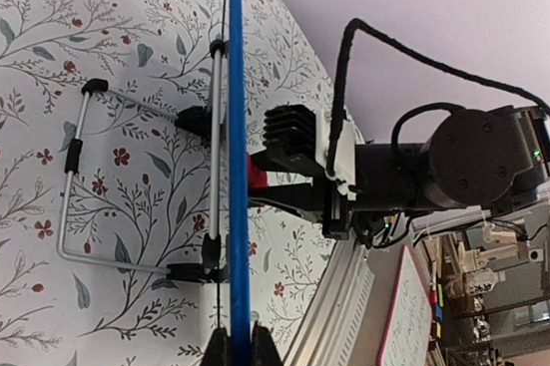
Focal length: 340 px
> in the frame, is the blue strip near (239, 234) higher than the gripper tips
Yes.
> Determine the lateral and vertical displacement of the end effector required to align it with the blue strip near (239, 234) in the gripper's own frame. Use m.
Correction is 0.001 meters to the left and 0.027 meters up.
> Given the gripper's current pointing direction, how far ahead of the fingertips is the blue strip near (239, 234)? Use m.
Approximately 0.018 meters.
